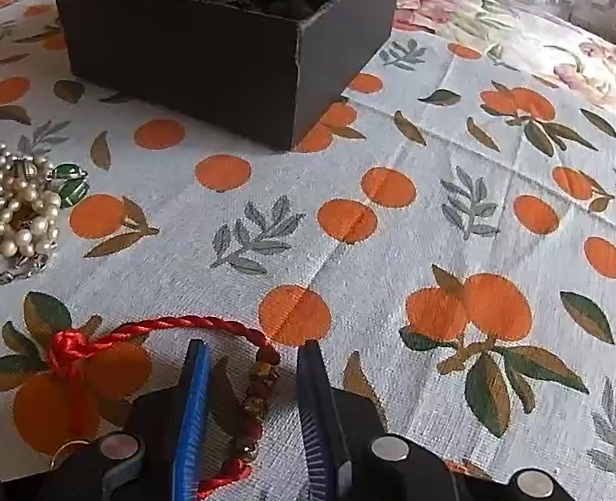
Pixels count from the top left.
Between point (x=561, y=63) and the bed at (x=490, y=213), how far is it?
about 0.942 meters

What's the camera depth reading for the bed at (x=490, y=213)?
about 0.176 meters

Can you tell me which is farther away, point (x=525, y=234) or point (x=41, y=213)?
point (x=525, y=234)

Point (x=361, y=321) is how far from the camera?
about 0.142 meters

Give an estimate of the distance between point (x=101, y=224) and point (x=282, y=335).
about 0.075 meters

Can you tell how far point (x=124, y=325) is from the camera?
about 0.132 meters

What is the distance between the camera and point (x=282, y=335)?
about 0.137 meters

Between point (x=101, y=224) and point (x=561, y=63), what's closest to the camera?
point (x=101, y=224)

